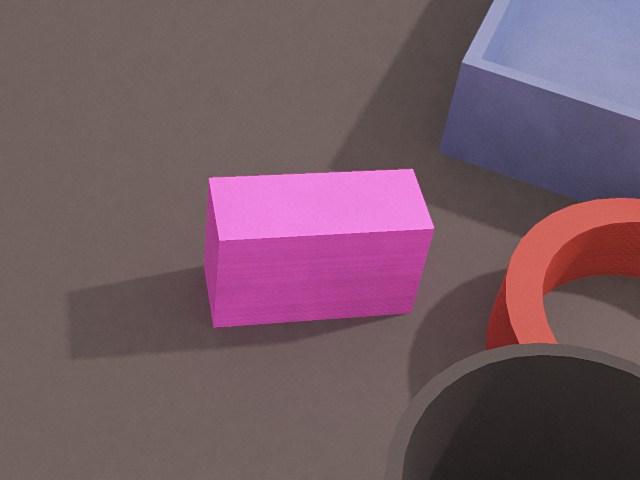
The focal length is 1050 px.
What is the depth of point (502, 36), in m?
0.391
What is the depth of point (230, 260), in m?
0.283
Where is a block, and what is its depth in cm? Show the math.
Pixel: (314, 246)
Endpoints: (205, 252), (429, 243)
Span in pixels = √((429 - 205)² + (252 - 243)²) = 224 px
True span ≈ 6.4 cm
Depth = focal length × true span / span in pixels = 1050 × 6.4 / 224 = 30.0 cm
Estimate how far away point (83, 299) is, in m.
0.304
